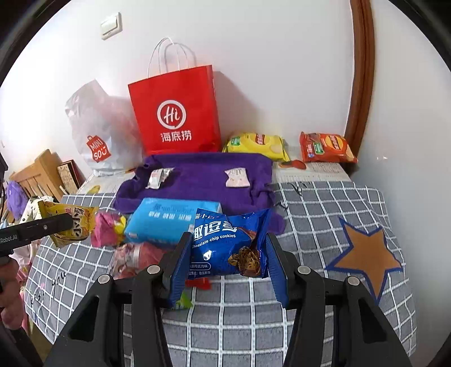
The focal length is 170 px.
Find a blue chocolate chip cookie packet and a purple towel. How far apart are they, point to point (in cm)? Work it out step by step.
Blue chocolate chip cookie packet: pixel (227, 244), depth ≈ 10.5 cm
Purple towel: pixel (198, 177), depth ≈ 43.7 cm
Gap in the image plane ≈ 10.4 cm
Depth gap = 43.7 − 10.5 = 33.2 cm
Distance = √(gap in the image plane² + depth gap²) = √(10.4² + 33.2²) = 34.8 cm
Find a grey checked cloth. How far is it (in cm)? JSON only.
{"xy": [237, 324], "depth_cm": 18.1}
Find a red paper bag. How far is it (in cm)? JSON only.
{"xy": [174, 106], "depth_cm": 39.7}
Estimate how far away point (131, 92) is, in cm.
36.2
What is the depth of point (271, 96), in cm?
46.6
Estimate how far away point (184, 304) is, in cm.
20.1
